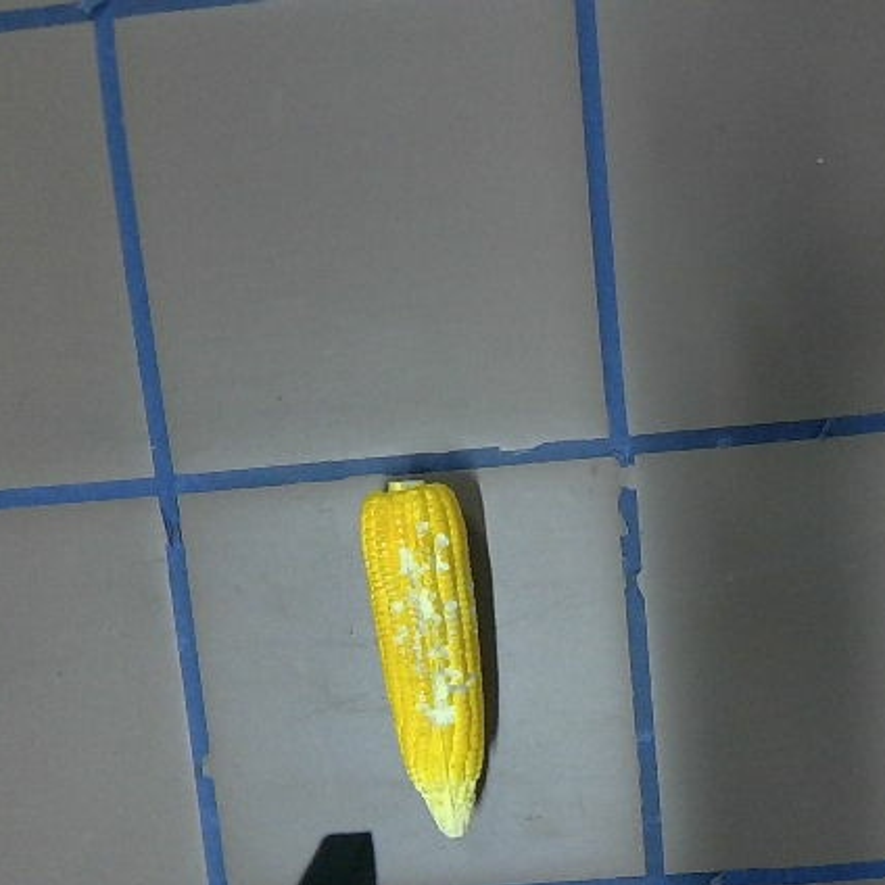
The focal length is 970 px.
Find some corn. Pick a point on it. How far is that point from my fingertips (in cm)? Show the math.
Where the fingertips would meet: pixel (663, 851), depth ~ 16.0 cm
Corn: pixel (412, 531), depth ~ 45.7 cm
Forward = object depth - fingertip depth = 45.7 - 16.0 = 29.7 cm
Right of the fingertips ~ -9.5 cm
Down from the fingertips ~ -4.5 cm
Straight-line distance = sqrt(forward**2 + right**2 + down**2) = sqrt(29.7**2 + (-9.5)**2 + (-4.5)**2) = 31.5 cm
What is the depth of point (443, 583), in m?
0.46
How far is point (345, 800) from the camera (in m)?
0.52
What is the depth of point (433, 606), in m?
0.46
